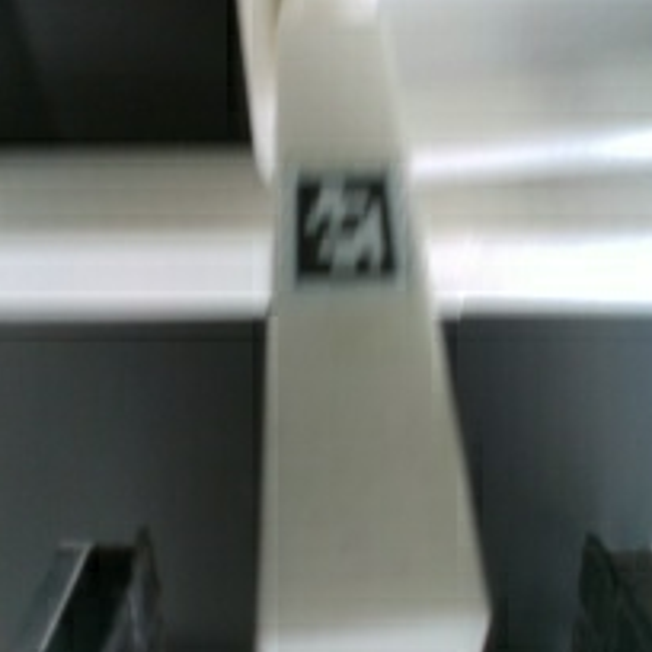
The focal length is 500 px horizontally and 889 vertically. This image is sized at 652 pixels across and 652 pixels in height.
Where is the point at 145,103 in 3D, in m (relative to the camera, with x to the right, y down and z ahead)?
(-0.070, -0.048, 0.195)

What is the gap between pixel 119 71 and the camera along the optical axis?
191mm

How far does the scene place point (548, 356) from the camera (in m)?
0.242

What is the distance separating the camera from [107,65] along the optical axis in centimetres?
19.1

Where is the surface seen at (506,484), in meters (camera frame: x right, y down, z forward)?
(0.101, 0.050, 0.283)

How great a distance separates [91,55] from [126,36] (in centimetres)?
1.5

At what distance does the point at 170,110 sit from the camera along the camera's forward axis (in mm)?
196

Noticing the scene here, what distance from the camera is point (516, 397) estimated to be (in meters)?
0.255

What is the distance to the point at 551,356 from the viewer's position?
242 mm

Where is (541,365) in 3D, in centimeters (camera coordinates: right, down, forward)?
(10.5, 1.1, 24.5)

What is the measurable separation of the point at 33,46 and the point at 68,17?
0.055ft

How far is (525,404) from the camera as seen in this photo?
0.256 meters

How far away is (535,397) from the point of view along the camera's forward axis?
0.254m

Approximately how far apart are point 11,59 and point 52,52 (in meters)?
0.017

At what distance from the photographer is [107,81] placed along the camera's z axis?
0.634ft
